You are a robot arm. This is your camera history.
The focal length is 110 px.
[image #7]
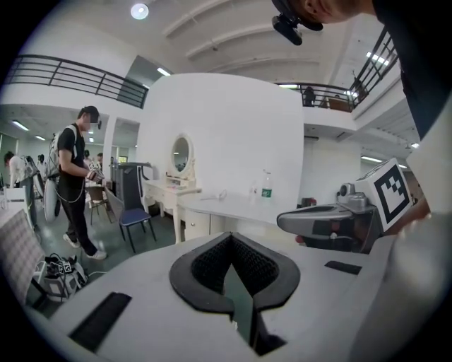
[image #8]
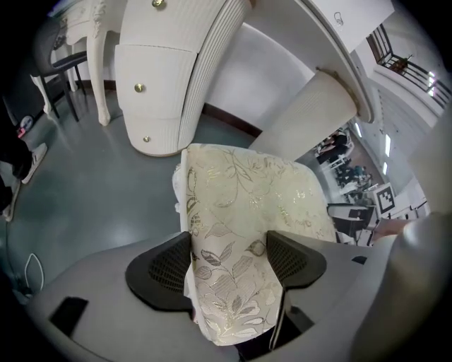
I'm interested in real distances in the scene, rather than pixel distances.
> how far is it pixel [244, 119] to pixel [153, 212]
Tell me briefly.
roughly 3ft
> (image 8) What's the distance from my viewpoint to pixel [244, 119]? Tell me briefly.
Pixel [244, 119] sits about 3ft away.
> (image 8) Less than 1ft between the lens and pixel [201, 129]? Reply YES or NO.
NO
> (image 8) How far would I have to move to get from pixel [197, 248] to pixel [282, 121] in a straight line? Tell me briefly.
It's about 2ft.
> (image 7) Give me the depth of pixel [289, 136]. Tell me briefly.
3ft, roughly.
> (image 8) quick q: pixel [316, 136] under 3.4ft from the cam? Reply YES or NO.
YES
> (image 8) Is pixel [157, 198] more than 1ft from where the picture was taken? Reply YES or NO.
YES
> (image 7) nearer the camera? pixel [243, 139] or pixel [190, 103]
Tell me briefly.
Closer: pixel [243, 139]
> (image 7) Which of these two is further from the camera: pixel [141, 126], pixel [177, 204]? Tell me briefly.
That's pixel [141, 126].
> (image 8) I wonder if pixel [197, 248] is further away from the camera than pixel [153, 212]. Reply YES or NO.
NO
